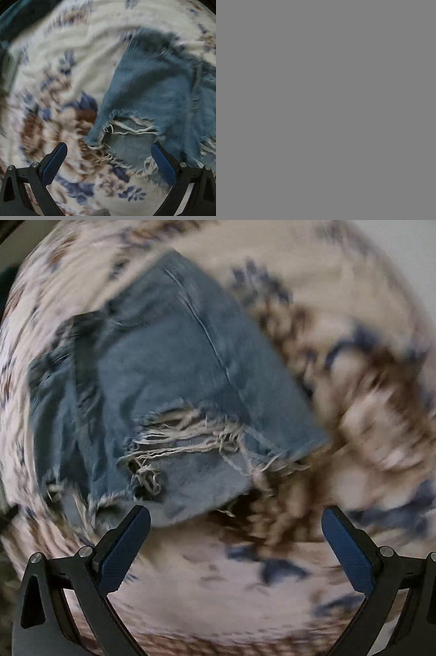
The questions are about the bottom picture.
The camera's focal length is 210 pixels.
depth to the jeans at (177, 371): 17.7 centimeters
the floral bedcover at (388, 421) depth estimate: 13.9 centimeters
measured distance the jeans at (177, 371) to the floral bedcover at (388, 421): 19.7 centimeters
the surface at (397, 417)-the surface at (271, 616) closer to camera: The surface at (397, 417)
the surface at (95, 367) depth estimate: 21.3 centimeters
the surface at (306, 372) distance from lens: 15.7 centimeters
